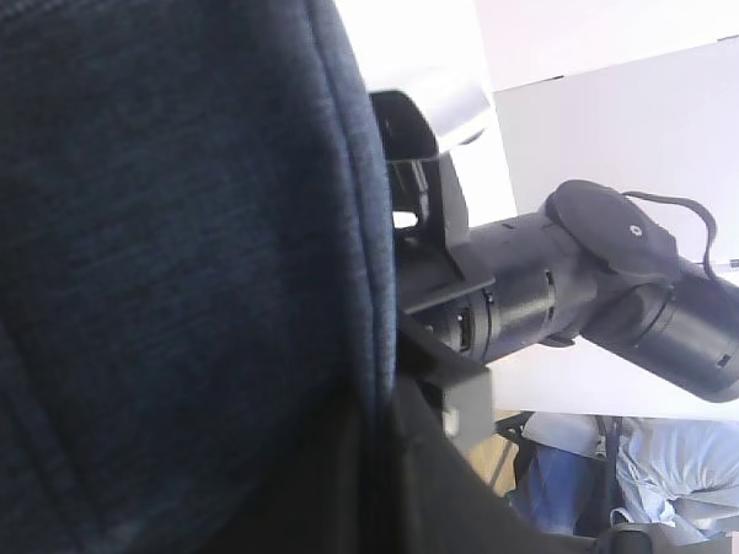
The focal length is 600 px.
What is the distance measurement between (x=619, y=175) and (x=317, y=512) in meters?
1.194

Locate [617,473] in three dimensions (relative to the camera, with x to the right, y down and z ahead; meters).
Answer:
(0.515, 0.407, 1.281)

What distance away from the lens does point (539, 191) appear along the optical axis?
47.15 inches

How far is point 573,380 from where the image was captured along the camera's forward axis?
129.6 cm

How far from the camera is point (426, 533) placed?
7.0cm

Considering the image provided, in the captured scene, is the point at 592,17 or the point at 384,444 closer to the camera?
the point at 384,444

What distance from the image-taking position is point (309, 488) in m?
0.080

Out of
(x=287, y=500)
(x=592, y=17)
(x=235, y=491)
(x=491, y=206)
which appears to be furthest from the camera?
(x=592, y=17)

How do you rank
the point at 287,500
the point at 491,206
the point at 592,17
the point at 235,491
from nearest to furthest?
the point at 287,500
the point at 235,491
the point at 491,206
the point at 592,17

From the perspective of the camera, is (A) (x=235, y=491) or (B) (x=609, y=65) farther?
(B) (x=609, y=65)

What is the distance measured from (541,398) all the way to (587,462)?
16.2cm

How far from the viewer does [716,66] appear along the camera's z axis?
1.042 metres

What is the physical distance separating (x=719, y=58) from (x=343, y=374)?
117.4 centimetres

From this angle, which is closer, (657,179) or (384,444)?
(384,444)

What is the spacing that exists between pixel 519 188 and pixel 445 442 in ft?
3.832

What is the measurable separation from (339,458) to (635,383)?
1.311m

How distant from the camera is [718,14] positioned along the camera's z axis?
3.311ft

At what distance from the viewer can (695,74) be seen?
41.59 inches

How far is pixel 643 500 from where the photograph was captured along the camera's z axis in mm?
1255

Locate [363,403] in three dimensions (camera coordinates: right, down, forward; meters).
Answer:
(-0.001, 0.022, 0.104)

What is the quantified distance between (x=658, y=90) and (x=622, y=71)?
7.0 cm

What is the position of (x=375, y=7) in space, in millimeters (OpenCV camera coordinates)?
(5, -238, 531)

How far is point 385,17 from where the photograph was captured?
1.791 ft
